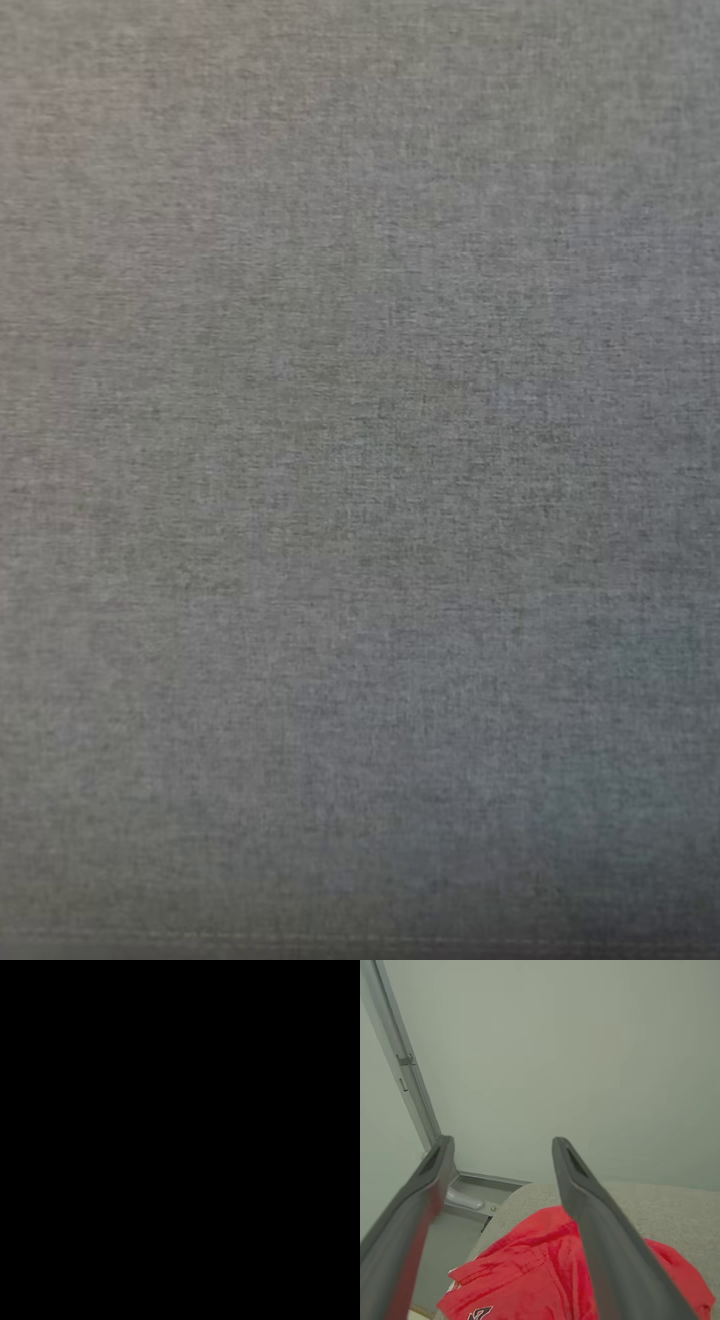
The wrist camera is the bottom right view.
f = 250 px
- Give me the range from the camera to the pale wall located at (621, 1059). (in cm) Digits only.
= 50.8
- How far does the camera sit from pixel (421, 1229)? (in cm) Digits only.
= 6.9
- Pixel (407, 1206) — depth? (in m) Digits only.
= 0.067
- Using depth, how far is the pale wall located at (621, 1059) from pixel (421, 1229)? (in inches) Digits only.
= 20.2
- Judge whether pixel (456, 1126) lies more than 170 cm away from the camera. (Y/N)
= N.
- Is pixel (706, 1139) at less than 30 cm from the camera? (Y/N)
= N.
